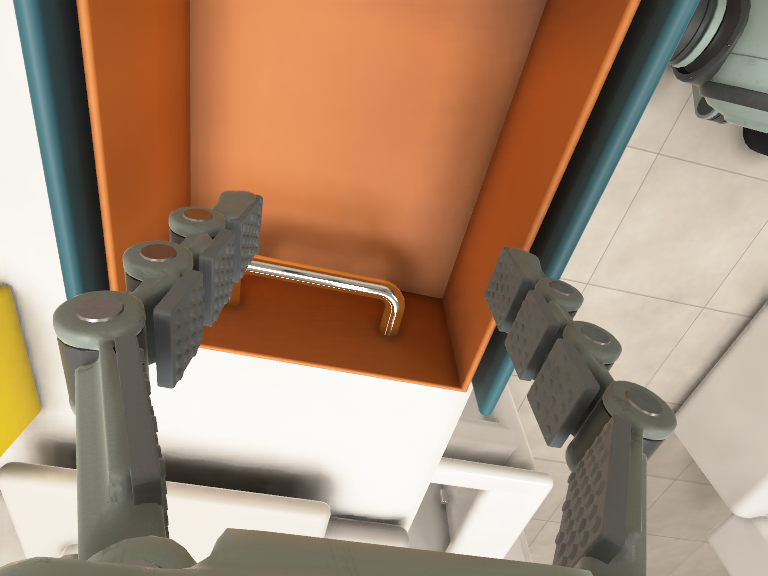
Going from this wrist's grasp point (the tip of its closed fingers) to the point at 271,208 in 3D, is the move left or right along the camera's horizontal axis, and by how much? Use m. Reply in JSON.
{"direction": "left", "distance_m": 0.074}

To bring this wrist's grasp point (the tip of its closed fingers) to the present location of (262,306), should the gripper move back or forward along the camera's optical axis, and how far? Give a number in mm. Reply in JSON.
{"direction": "forward", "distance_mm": 119}

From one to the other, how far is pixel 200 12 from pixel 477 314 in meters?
0.22

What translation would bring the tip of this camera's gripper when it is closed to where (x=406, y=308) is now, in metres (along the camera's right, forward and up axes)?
(0.017, 0.154, -0.023)

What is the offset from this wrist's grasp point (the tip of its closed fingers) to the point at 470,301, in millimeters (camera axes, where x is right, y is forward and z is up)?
(53, 110, -16)

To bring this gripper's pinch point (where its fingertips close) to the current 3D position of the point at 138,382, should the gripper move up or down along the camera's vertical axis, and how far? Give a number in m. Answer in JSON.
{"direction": "down", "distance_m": 0.024}

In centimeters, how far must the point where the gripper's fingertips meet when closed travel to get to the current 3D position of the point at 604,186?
9.8

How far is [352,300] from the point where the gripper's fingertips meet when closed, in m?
0.15

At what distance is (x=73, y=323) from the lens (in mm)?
78

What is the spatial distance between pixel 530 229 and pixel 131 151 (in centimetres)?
18.6

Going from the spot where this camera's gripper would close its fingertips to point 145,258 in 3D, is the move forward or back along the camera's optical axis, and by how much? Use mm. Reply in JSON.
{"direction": "back", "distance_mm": 50}

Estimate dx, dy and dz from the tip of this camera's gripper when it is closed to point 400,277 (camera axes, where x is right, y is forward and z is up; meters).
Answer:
(0.013, 0.167, 0.000)

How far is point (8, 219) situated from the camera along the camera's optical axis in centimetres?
30.6

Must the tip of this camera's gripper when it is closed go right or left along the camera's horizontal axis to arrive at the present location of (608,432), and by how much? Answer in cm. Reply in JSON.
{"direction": "right", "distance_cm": 4.8}

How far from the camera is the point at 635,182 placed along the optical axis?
3.812ft

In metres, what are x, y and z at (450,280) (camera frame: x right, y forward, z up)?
(0.048, 0.312, 0.005)

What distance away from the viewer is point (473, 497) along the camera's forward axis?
1.07 meters

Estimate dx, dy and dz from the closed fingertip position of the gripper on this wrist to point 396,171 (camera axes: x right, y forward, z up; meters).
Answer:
(0.009, 0.127, 0.066)

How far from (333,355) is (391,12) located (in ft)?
0.62

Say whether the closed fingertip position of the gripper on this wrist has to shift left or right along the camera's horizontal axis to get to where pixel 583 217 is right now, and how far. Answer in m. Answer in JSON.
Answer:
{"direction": "right", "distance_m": 0.084}
